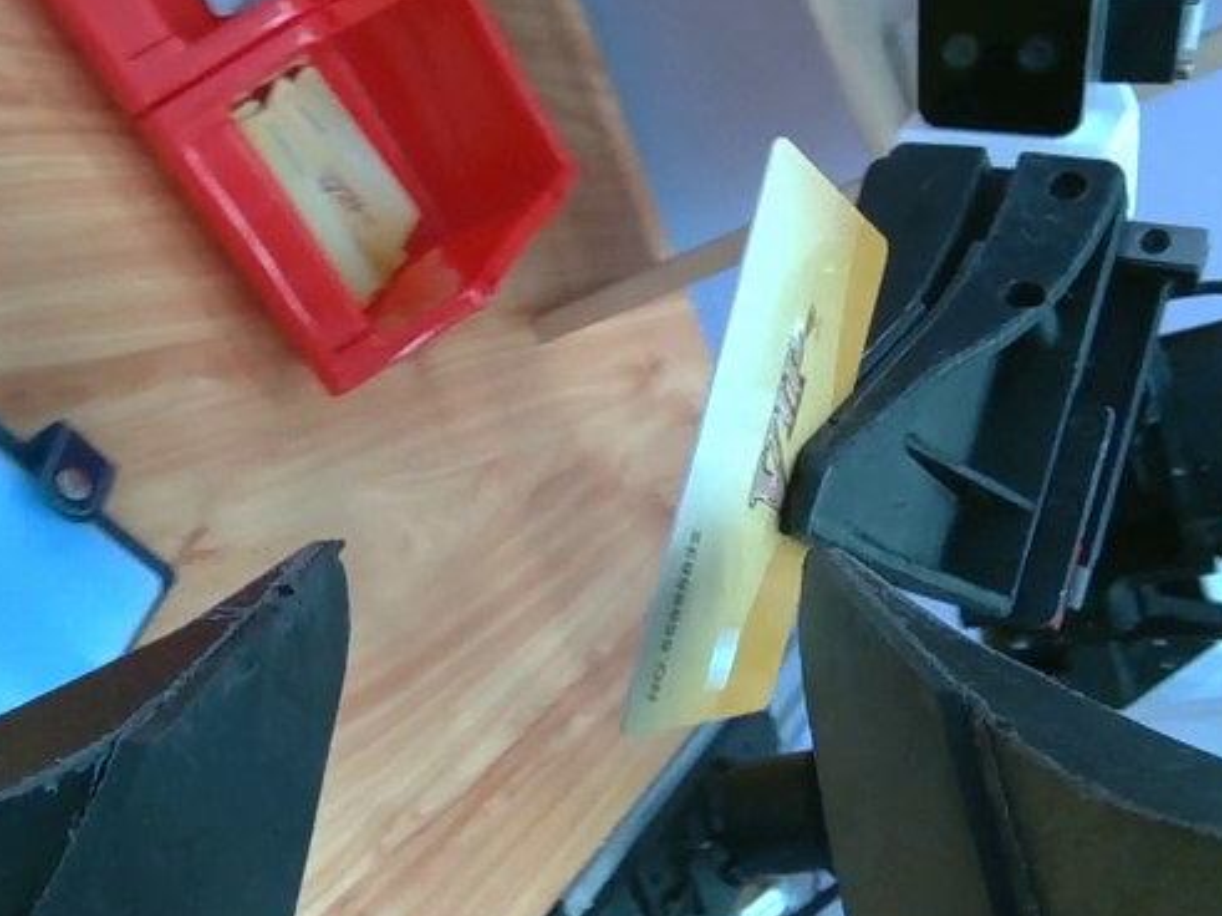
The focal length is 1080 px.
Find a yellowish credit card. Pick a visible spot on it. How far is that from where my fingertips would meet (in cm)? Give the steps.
Where the fingertips would meet: at (569, 565), depth ≈ 14.9 cm
Yellowish credit card: at (812, 252), depth ≈ 16.3 cm
Forward = object depth - fingertip depth = 16.3 - 14.9 = 1.4 cm
Right of the fingertips ≈ 3.7 cm
Down from the fingertips ≈ -4.6 cm
Total distance = √(forward² + right² + down²) = √(1.4² + 3.7² + (-4.6)²) = 6.1 cm
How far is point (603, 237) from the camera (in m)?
0.713
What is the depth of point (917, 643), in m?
0.105
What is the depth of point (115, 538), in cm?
32.4
